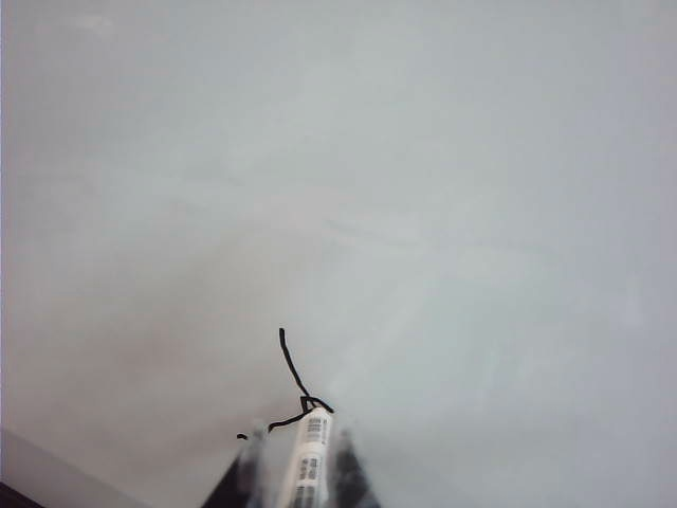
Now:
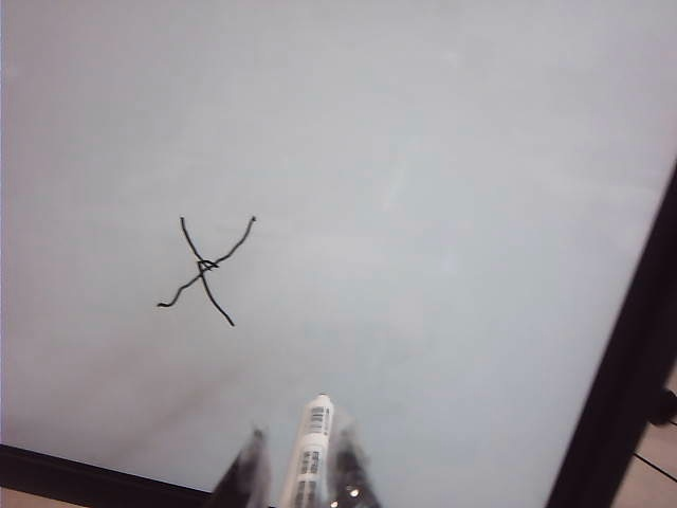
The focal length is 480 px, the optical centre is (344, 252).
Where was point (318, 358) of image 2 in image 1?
out of view
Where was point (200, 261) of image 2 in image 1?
[305, 397]
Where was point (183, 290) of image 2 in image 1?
[276, 427]
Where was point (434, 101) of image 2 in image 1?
out of view
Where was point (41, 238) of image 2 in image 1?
[87, 313]
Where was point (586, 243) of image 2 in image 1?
out of view
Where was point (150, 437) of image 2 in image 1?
out of view
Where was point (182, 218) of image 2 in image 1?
[282, 329]
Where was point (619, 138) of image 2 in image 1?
out of view
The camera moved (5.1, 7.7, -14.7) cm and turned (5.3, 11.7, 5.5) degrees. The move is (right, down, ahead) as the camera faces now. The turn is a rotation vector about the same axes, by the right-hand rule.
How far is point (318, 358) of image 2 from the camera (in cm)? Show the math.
Match in image 1: out of view, so can't triangulate
Depth ≈ 34.7 cm
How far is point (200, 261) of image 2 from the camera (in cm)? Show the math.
Match in image 1: (305, 397)
Lens distortion: small
Corrected for the turn = (305, 397) rotated by (-5.3, -11.7, -5.5) degrees = (218, 462)
Shift in y = 462 − 261 = 201 px
Pixels from centre = 462 − 252 = 210 px
Depth = (focal length × move down − pixels from centre × move ahead) ÷ shift = (480 × 7.7 − 210 × (-14.7)) ÷ 201 = (3696 − (-3087)) ÷ 201 = 6783 ÷ 201 = 33.7 cm
